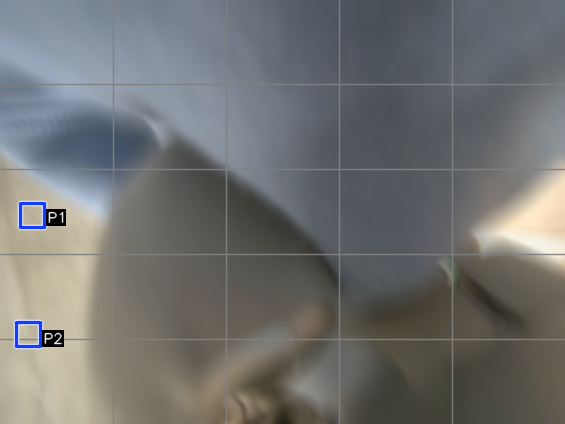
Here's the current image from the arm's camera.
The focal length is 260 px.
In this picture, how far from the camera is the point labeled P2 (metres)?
0.758 m
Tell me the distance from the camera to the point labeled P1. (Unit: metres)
0.761 m
